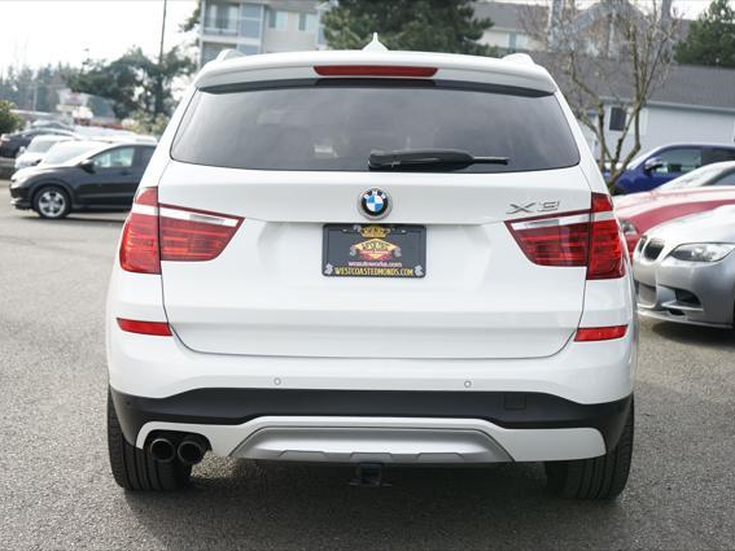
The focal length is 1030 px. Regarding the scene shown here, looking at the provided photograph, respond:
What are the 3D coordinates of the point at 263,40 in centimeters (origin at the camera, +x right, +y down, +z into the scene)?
(-760, -1721, 7590)

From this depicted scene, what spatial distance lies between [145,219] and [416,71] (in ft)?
3.56

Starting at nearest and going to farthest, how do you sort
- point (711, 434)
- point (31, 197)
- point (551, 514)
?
point (551, 514), point (711, 434), point (31, 197)

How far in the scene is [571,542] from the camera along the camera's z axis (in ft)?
12.6

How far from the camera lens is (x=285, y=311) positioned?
3.36 m

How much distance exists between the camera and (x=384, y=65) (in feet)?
12.1

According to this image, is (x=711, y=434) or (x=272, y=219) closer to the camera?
(x=272, y=219)

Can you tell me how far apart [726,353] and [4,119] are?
43.5 meters

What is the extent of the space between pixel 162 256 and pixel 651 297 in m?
5.86

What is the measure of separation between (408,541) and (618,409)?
0.92m

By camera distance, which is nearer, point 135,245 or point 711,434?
point 135,245

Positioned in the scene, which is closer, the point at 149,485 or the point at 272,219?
the point at 272,219

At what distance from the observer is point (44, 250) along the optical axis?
14287mm

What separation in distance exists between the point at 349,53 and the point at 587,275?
119 centimetres

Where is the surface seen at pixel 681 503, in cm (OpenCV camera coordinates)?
(131, 95, 432)

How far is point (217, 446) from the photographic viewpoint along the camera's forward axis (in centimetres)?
345

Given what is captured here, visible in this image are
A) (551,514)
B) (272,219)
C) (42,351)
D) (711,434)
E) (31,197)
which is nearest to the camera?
(272,219)

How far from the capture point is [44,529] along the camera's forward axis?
151 inches

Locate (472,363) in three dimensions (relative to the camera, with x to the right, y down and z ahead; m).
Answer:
(0.34, 0.29, 3.38)

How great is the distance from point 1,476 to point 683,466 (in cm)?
308

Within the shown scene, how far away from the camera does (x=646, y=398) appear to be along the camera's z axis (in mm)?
6284

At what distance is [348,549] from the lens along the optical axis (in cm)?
373

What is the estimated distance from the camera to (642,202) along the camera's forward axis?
11295 mm
